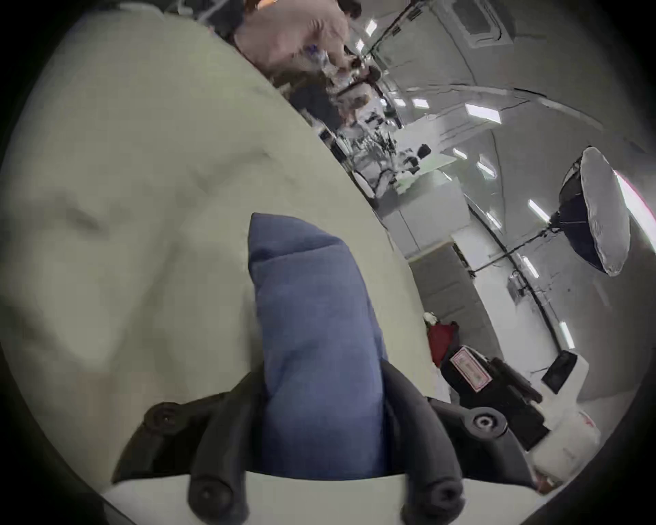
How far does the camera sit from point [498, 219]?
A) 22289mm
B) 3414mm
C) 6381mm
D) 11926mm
C
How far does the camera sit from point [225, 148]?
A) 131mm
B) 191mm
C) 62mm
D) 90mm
B
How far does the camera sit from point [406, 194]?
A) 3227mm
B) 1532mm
A
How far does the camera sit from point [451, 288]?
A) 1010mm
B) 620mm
A
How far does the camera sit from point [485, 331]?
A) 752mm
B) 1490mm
A
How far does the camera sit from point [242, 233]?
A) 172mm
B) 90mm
A
